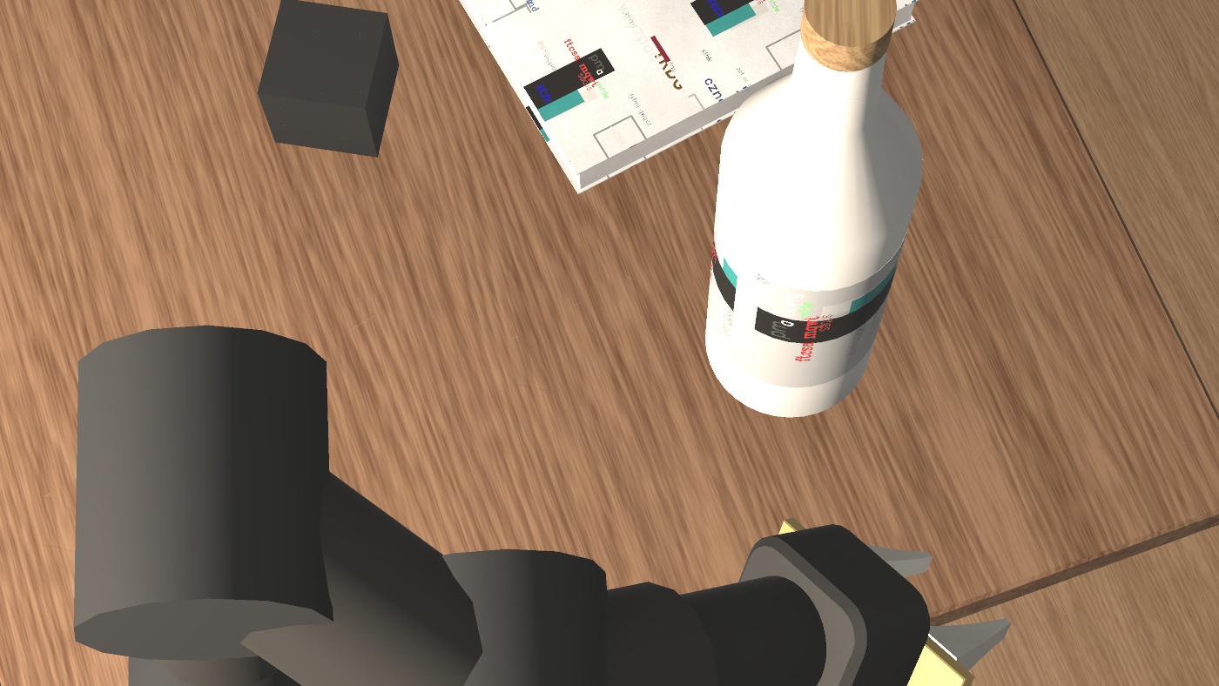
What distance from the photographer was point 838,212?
763 mm

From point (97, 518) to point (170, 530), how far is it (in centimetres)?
2.5

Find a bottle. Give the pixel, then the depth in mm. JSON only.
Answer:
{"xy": [811, 217], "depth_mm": 765}

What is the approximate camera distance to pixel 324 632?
624 mm

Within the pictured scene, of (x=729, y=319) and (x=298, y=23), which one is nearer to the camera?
(x=729, y=319)

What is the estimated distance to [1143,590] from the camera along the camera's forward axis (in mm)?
1841

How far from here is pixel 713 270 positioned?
0.87m

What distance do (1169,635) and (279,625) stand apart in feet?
4.43

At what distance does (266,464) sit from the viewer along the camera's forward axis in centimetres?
60.8

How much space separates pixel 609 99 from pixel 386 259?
128mm

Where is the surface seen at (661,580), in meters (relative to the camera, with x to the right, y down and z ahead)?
(0.023, 0.104, 0.925)

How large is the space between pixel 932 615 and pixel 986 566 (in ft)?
0.11

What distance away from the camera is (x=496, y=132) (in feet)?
3.30

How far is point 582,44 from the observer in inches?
39.20

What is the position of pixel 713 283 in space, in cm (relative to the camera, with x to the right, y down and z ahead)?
(4.4, -2.5, 88.3)

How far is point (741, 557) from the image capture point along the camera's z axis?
92.9 centimetres

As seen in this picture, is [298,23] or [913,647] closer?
[913,647]

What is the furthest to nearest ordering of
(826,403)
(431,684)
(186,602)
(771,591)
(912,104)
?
(912,104) → (826,403) → (771,591) → (431,684) → (186,602)
